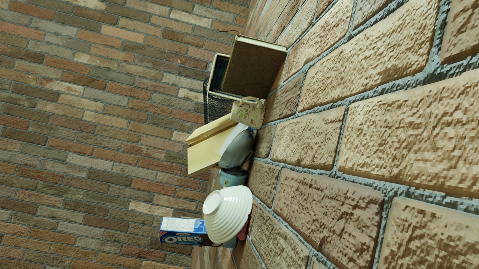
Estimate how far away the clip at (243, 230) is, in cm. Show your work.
Opposite edges: (248, 222), (237, 237)
Real size ≈ 4.9 cm
Size in pixels = √((248 − 237)² + (237 − 222)²) = 19 px
Focal length ≈ 340 px
Distance from the camera = focal length × real size / size in pixels = 340 × 4.9 / 19 = 87.7 cm
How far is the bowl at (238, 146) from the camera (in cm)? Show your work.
Opposite edges: (250, 132), (218, 165)
Real size ≈ 14.4 cm
Size in pixels = √((250 − 218)² + (165 − 132)²) = 46 px
Distance from the camera = focal length × real size / size in pixels = 340 × 14.4 / 46 = 106.4 cm
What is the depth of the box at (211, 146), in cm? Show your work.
Opposite edges: (230, 113), (188, 174)
Real size ≈ 28.5 cm
Size in pixels = √((230 − 188)² + (174 − 113)²) = 74 px
Distance from the camera = focal length × real size / size in pixels = 340 × 28.5 / 74 = 130.9 cm
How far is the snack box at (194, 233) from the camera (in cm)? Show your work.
Opposite edges: (159, 233), (237, 237)
Real size ≈ 22.9 cm
Size in pixels = √((237 − 159)² + (237 − 233)²) = 78 px
Distance from the camera = focal length × real size / size in pixels = 340 × 22.9 / 78 = 99.8 cm
